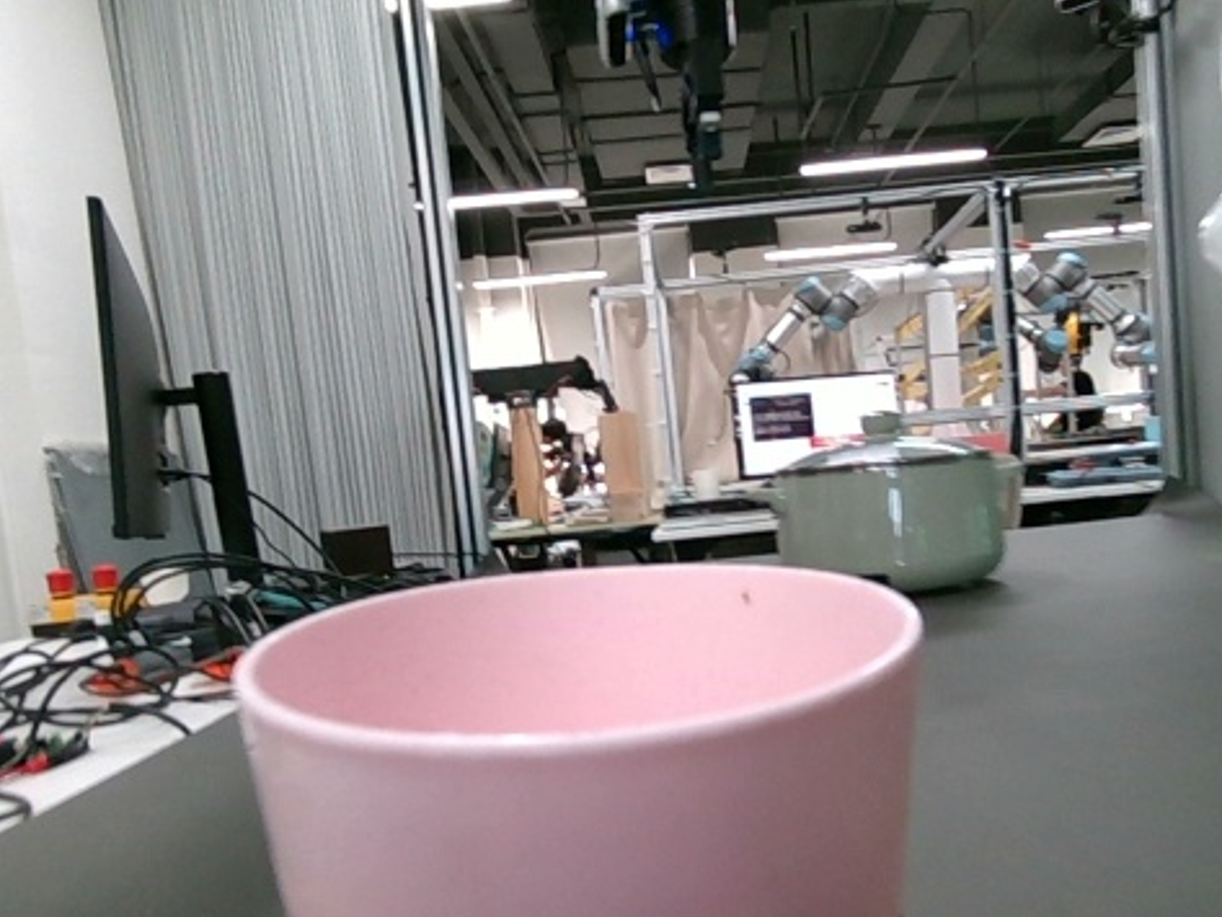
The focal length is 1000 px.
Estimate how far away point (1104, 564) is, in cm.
112.0
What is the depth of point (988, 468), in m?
1.021
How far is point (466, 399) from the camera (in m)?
1.624
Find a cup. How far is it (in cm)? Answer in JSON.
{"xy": [585, 869], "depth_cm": 7.8}
